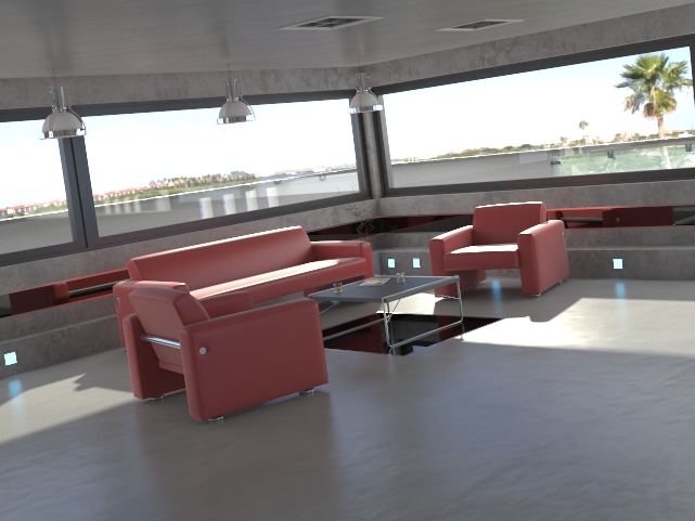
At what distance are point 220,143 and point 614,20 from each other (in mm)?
4682

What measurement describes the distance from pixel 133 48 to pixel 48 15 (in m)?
1.88

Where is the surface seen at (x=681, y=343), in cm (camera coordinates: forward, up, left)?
(699, -62, -247)

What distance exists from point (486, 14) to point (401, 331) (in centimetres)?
296

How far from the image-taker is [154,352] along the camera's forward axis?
290 inches

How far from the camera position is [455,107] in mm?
11981

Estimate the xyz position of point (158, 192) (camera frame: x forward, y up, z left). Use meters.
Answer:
(10.78, 0.76, 2.07)

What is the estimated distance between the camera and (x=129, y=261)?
959 centimetres

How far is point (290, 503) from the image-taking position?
4.92 m

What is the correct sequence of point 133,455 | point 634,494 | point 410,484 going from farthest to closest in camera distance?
point 133,455
point 410,484
point 634,494

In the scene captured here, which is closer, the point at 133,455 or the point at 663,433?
the point at 663,433

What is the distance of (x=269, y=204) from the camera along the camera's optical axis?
38.9 ft

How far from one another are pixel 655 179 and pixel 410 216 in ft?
11.5

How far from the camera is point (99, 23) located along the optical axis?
583cm

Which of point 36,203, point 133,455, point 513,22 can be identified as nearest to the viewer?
point 133,455

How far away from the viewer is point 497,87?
11475mm

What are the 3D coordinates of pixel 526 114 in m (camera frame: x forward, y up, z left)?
(11.25, 1.74, -2.12)

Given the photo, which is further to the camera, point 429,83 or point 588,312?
point 429,83

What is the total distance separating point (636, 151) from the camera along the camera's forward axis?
10.3 meters

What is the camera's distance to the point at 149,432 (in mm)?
6566

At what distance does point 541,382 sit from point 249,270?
4.58m

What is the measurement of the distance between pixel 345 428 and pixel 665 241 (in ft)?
17.7
